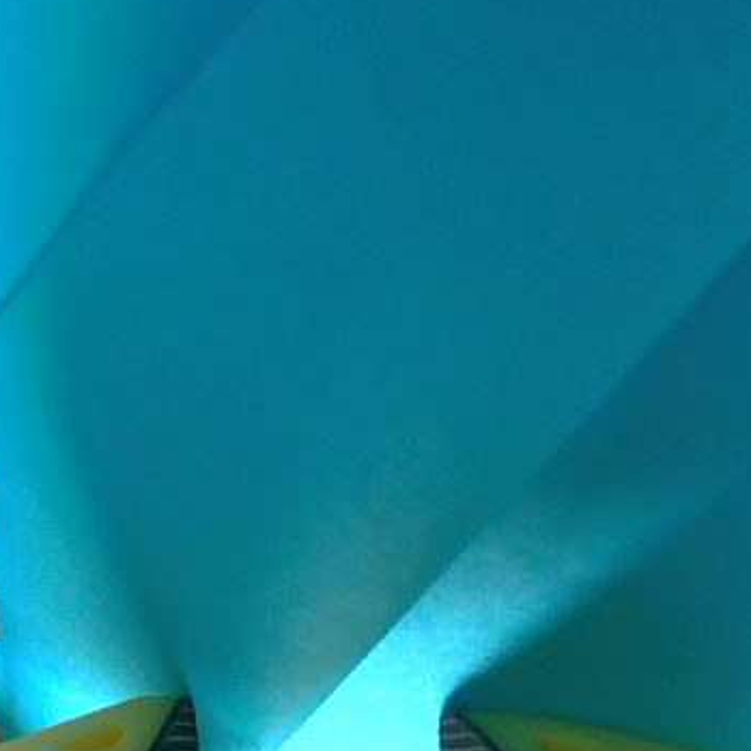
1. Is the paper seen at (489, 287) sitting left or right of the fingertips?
That's right.
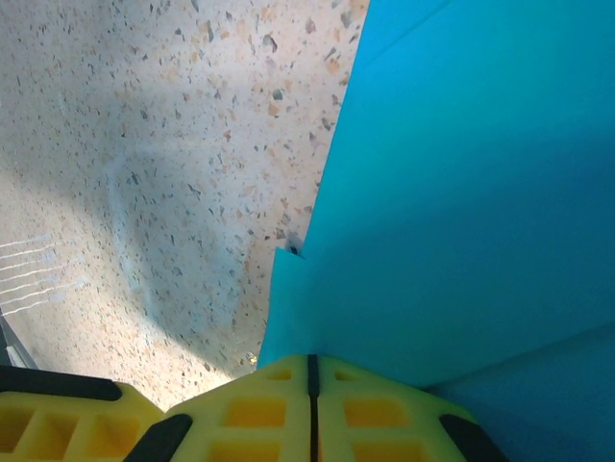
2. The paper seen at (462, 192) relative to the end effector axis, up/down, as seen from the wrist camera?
It's 2.0 inches up.
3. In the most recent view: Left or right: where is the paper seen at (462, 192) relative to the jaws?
For the paper seen at (462, 192), it's right.
